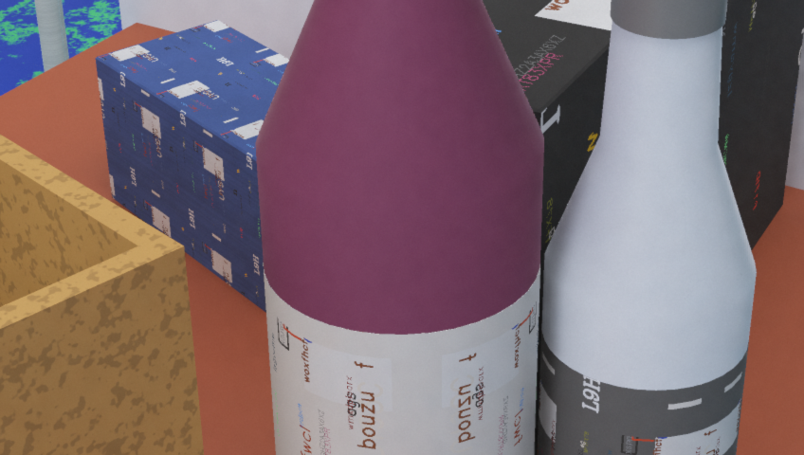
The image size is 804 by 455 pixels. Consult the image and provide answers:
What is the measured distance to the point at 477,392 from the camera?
430 mm

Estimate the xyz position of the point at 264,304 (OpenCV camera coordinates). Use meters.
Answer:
(-0.059, 0.033, 0.694)

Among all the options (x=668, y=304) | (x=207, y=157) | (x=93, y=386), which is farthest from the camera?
(x=207, y=157)

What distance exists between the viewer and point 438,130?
39.5 centimetres

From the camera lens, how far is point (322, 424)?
0.437 meters

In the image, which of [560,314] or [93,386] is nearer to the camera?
[93,386]

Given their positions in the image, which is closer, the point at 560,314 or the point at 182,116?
the point at 560,314

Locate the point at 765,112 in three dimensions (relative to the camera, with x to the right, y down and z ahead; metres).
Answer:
(0.155, -0.049, 0.696)

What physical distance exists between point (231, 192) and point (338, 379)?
0.269 metres

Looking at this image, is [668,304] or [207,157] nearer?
[668,304]

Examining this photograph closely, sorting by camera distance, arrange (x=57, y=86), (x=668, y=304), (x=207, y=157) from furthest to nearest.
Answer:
1. (x=57, y=86)
2. (x=207, y=157)
3. (x=668, y=304)

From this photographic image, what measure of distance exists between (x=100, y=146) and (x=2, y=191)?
0.372 m

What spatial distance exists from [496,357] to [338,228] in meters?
0.059

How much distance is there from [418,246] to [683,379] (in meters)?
0.096

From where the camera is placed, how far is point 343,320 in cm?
41.6

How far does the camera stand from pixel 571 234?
45.1 centimetres

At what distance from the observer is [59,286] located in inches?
15.69

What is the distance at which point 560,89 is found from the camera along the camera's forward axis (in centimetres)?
47.2

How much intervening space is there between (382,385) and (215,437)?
21.4 cm

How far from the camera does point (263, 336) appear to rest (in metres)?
0.681

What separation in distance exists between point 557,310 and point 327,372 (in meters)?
0.072

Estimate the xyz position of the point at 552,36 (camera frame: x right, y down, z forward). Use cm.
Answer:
(4.7, -5.9, 50.4)

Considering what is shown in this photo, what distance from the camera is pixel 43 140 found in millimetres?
838
